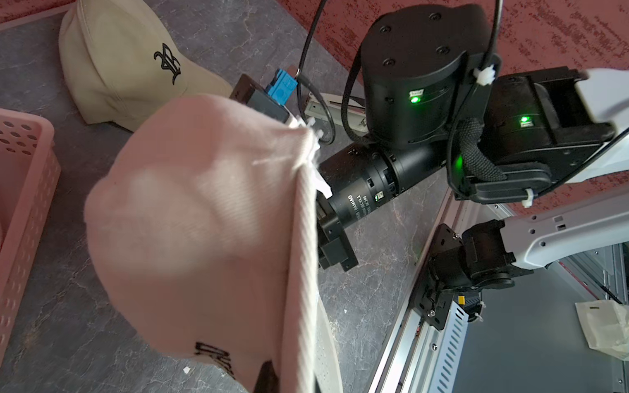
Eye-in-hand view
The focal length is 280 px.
The distance between the camera and point (x=424, y=2) comes out to 60 cm.
By my estimate, point (x=95, y=29) is 33 cm from the camera.
The straight-line distance between point (x=412, y=91) and point (x=266, y=0) is 64 cm.
The distance between the lens and point (x=412, y=91) is 18 cm.
Out of point (x=219, y=143) and point (x=576, y=214), closest to the camera is point (x=219, y=143).
The straight-line distance between point (x=576, y=214) and point (x=424, y=2) is 45 cm.
The distance separating point (x=219, y=143) and point (x=405, y=32) is roughly 16 cm.
